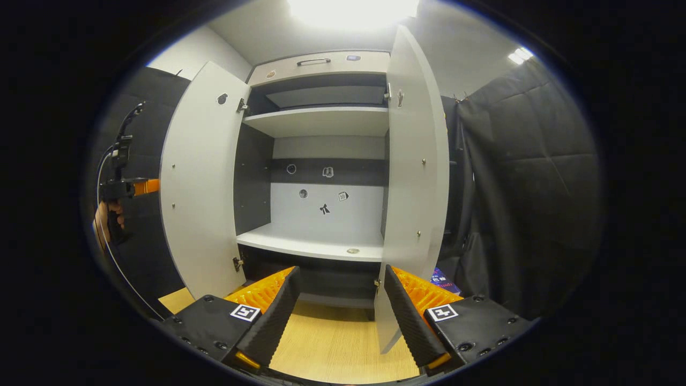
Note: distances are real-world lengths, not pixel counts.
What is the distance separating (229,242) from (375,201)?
57.4 cm

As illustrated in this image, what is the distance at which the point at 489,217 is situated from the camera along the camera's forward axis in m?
0.72

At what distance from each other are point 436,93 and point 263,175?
0.67 metres

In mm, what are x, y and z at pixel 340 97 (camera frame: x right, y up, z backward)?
(-17, 462, -598)

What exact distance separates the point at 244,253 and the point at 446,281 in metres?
0.86

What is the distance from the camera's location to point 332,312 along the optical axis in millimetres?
491

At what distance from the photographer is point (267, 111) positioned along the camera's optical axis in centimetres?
58.8

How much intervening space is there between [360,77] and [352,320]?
36.23 inches

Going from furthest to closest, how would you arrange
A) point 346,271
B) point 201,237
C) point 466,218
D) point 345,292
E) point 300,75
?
point 466,218 → point 346,271 → point 345,292 → point 300,75 → point 201,237

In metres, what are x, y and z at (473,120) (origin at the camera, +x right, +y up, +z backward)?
(0.811, 0.547, -0.757)

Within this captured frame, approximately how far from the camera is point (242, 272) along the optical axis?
18.27 inches

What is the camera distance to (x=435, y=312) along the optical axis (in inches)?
2.37

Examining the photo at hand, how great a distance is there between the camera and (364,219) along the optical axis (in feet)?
2.33

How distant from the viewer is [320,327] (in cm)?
40.9

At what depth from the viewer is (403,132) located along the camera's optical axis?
285 mm

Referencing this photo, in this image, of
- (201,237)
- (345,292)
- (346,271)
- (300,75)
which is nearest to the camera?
(201,237)

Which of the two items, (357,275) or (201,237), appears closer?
(201,237)

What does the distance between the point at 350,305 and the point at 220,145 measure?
0.68 metres

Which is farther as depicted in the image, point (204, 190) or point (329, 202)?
point (329, 202)

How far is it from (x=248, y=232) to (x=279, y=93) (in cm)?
61.6

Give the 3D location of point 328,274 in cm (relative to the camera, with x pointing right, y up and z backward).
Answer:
(-6.6, -36.3, -64.1)

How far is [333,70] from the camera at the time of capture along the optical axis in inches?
15.46

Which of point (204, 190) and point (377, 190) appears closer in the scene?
point (204, 190)
